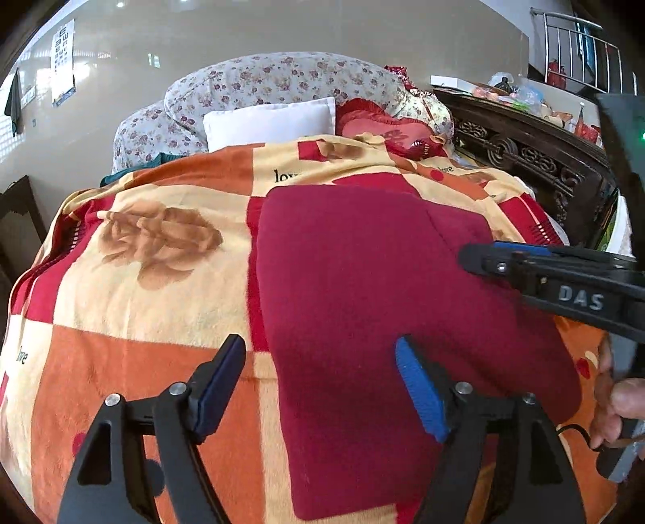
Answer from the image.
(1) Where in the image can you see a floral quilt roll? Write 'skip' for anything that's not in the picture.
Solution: x=282, y=81
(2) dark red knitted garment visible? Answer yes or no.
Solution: yes
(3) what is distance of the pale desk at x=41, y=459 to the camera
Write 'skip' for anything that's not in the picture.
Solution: skip
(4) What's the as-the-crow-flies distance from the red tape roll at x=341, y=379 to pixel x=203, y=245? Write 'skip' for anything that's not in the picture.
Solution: skip
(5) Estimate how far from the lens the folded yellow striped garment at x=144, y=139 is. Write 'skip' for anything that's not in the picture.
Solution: skip
